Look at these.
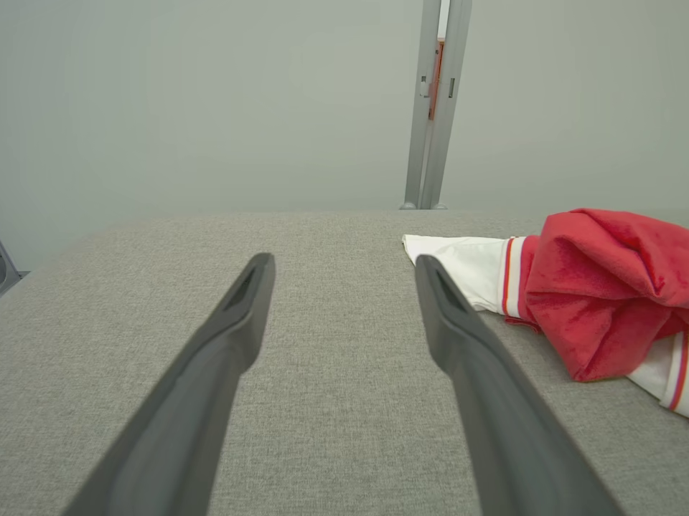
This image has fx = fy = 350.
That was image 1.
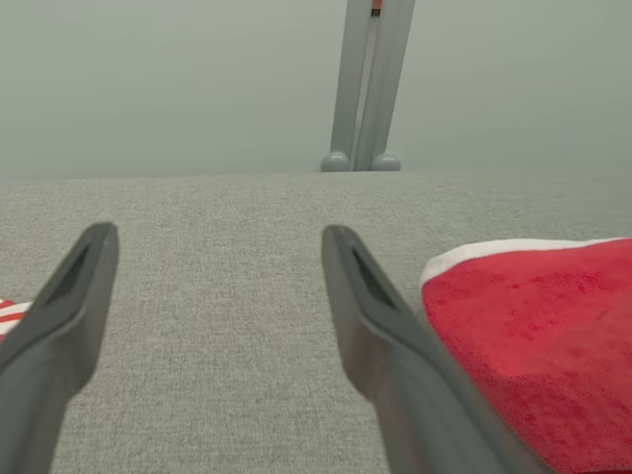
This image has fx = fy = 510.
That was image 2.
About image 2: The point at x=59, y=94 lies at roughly 608 millimeters from the camera.
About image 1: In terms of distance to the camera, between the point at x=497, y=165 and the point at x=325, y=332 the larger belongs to the point at x=497, y=165.
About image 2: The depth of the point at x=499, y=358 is 220 millimeters.
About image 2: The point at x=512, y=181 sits 431 millimeters from the camera.
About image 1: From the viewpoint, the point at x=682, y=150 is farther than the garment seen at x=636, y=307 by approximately 518 millimeters.
